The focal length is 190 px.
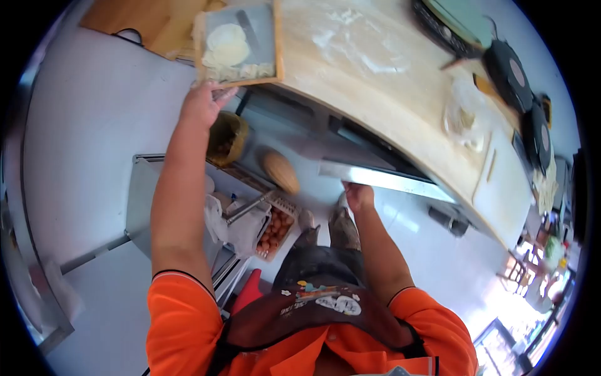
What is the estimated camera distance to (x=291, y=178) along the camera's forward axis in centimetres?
115.3

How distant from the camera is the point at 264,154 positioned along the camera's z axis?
121.9cm

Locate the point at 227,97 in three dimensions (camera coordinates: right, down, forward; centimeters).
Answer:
(-13.3, -20.6, 34.3)

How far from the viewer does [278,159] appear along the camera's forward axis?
1.18m

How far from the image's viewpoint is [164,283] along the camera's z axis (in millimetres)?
185

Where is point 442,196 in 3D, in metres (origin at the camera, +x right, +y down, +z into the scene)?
(0.475, 0.000, 0.471)

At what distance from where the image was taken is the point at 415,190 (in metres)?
0.49

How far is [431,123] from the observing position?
0.35 metres

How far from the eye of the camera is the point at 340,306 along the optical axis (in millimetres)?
237

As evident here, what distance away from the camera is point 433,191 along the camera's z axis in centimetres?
47.4

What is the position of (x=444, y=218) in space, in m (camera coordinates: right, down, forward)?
(0.974, 0.139, 0.938)

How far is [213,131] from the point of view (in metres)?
0.97
